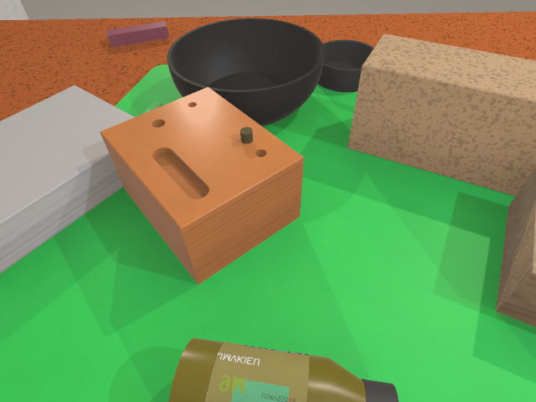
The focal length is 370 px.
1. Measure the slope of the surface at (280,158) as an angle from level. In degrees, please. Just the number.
0
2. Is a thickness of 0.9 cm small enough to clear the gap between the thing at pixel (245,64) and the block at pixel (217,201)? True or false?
False
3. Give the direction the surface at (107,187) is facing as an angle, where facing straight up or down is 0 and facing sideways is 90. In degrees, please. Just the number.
90
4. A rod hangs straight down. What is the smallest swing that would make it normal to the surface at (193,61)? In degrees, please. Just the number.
69
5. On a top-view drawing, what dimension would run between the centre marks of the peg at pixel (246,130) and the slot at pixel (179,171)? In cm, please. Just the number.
4.8
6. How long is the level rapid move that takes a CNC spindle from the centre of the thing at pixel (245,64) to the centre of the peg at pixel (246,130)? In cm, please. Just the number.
13.6
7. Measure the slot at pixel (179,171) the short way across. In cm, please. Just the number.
1.3
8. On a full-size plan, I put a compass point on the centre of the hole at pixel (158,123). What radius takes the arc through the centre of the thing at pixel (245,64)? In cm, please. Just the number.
12.9
